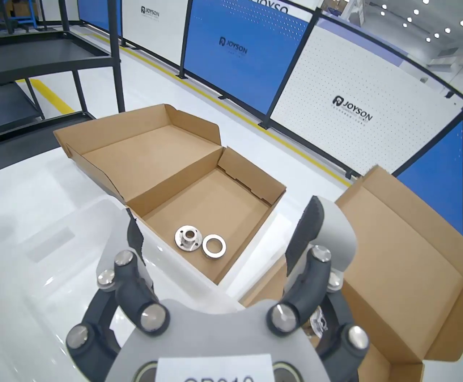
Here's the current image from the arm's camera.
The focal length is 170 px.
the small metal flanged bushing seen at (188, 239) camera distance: 34.4cm
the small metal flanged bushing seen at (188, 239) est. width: 4.9cm
